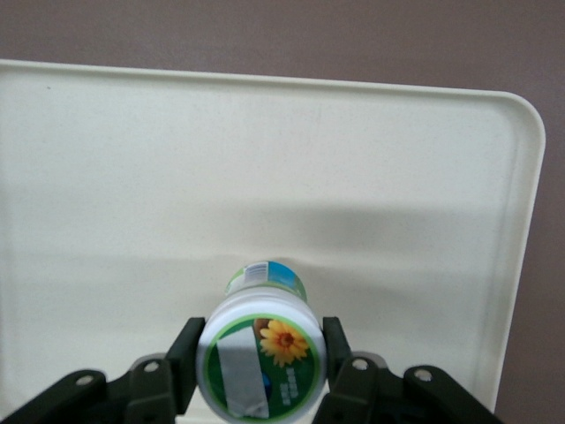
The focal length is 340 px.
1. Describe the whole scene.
A black two-fingered gripper is holding a small white container with a green label on its lid that shows a yellow-orange flower. Below it is a mostly empty off-white tray with rounded corners. The tray rests on a plain brownish surface.
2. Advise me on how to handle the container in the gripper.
Grip it evenly from both sides with light pressure, and lower it gently before letting go.
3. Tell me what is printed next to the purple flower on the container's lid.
The flower is yellow-orange, not purple.
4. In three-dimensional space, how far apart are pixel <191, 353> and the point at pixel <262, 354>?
2.8 centimeters
